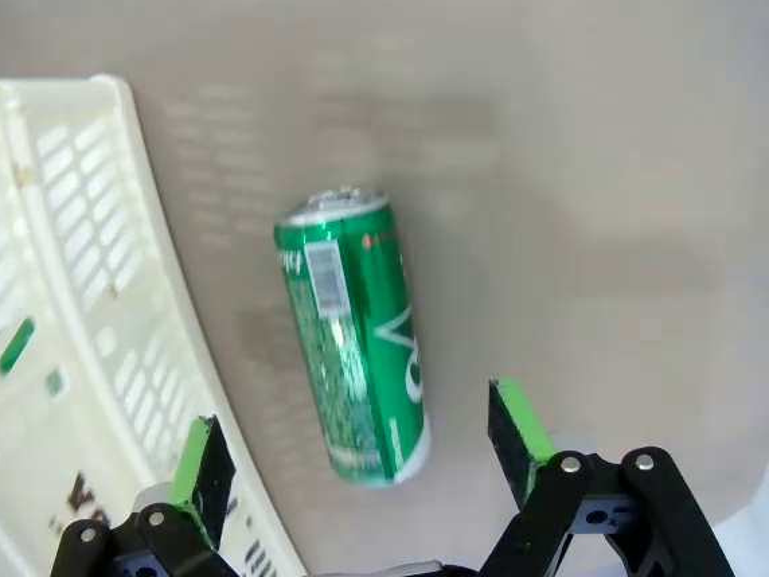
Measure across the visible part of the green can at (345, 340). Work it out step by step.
Actual span ~ 4.7 cm
Edges: (302, 351), (412, 325)
Span in pixels = sqrt((412 - 302)**2 + (351 - 325)**2) = 113 px
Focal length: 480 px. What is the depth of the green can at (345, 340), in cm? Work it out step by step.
Distance = focal length * actual span / span in pixels = 480 * 4.7 / 113 = 20.0 cm
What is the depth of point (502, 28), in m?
0.185
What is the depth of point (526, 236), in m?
0.213
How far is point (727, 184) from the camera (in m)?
0.186
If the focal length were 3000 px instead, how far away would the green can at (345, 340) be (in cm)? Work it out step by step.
Distance = focal length * actual span / span in pixels = 3000 * 4.7 / 113 = 124.8 cm
